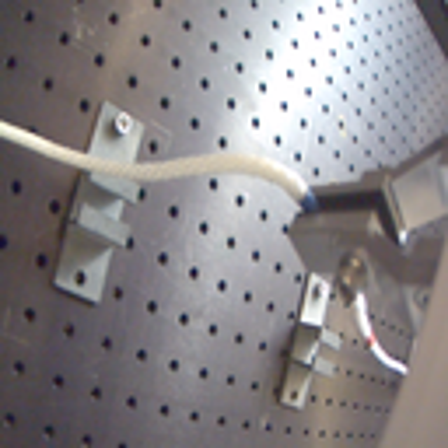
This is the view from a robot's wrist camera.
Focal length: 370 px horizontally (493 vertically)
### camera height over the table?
roughly 0.215 m

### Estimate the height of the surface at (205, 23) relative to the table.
roughly 0.000 m

